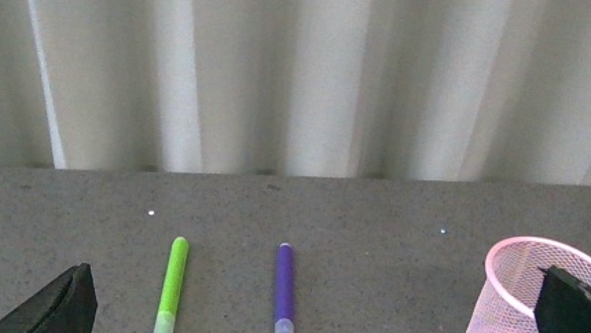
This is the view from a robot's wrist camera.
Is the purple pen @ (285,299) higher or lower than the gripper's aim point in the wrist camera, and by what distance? 262 millimetres down
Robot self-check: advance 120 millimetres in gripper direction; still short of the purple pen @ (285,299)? yes
